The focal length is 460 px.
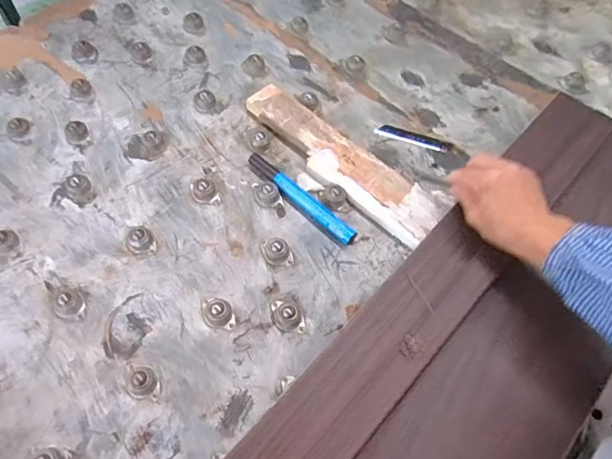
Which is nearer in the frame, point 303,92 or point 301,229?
point 301,229

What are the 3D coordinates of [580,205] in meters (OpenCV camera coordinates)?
(0.325, -0.028, 0.557)

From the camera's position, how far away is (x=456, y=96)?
0.670 m

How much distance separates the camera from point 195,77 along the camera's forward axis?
656 millimetres

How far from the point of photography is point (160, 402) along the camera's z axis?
437 millimetres

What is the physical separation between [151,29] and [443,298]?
57.2 centimetres

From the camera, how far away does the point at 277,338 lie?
47.6cm

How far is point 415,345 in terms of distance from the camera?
424 millimetres

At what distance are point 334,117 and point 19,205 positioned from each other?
40.9cm

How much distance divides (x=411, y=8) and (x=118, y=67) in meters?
0.456

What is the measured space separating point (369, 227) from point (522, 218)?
0.168 meters

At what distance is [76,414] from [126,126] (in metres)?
0.360

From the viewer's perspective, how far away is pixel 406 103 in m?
0.655

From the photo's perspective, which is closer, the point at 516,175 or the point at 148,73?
the point at 516,175

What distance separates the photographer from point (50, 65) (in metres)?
0.651

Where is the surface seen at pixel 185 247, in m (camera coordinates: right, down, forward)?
(-0.139, 0.021, 0.523)

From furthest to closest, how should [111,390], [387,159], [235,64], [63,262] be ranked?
[235,64]
[387,159]
[63,262]
[111,390]

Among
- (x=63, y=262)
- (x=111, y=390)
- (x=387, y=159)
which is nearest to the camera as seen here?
(x=111, y=390)

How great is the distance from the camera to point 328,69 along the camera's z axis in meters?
0.678

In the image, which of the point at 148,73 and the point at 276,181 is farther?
the point at 148,73

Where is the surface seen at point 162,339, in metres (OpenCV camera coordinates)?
(-0.150, 0.115, 0.467)

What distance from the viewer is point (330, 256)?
528 millimetres

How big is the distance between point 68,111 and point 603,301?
0.639 m
